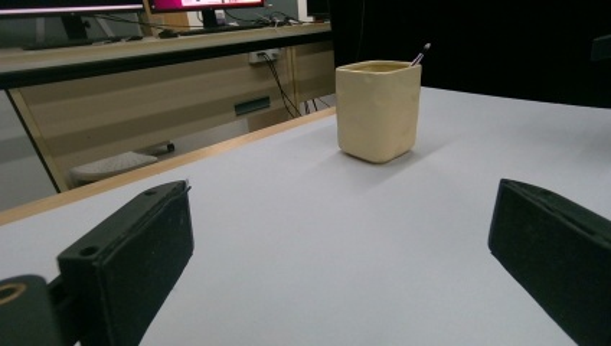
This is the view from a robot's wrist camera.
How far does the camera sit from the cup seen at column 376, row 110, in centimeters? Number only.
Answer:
34.4
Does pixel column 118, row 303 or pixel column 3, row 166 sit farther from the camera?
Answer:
pixel column 3, row 166
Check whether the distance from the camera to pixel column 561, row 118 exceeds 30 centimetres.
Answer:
yes
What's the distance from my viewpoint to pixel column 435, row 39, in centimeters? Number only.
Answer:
128.4
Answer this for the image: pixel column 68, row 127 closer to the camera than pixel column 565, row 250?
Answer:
no
